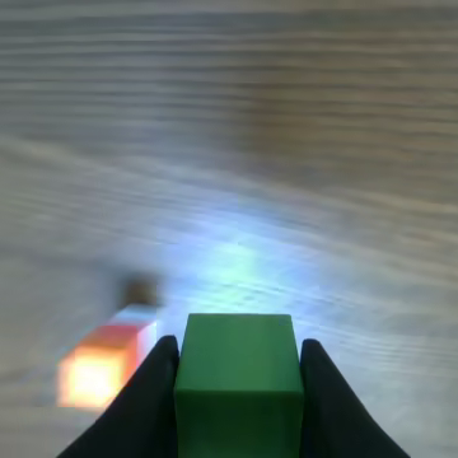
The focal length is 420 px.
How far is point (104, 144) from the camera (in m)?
0.255
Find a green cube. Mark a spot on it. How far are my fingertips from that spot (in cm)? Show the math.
Where the fingertips would meet: pixel (240, 356), depth ≈ 9.8 cm
Green cube: pixel (239, 383), depth ≈ 8.3 cm
Forward = object depth − fingertip depth = 8.3 − 9.8 = -1.5 cm
Right of the fingertips ≈ 0.0 cm
Down from the fingertips ≈ 0.1 cm
Total distance = √(forward² + right² + down²) = √((-1.5)² + 0.0² + 0.1²) = 1.5 cm
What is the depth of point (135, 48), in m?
0.244
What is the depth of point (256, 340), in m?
0.095
